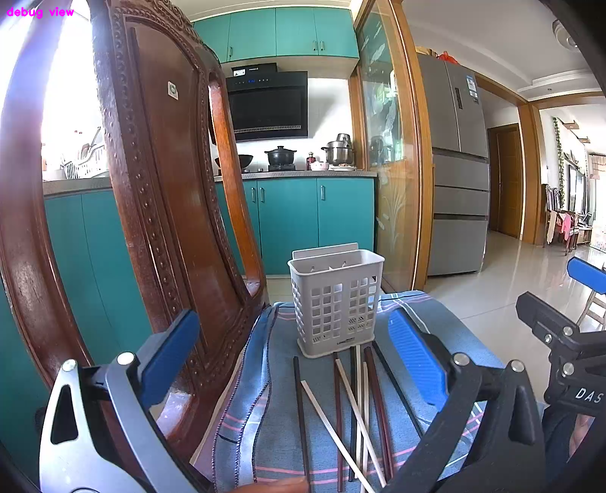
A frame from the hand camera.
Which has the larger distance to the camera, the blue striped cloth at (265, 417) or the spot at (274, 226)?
The spot at (274, 226)
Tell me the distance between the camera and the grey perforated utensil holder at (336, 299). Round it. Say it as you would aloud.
Thirty-four centimetres
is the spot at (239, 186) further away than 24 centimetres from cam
Yes
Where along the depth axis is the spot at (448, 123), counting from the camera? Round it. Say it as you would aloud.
One hundred twenty-nine centimetres
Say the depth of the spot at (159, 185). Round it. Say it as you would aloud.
Twenty centimetres
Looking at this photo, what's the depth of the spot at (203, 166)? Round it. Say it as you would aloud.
Thirty centimetres
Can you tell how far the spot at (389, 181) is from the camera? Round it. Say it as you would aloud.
One hundred forty centimetres
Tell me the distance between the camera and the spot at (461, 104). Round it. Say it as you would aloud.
One hundred twenty-three centimetres
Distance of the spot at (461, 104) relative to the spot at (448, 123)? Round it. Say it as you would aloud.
Twenty-six centimetres
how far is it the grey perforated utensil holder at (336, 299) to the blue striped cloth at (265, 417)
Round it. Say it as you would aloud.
Twenty centimetres
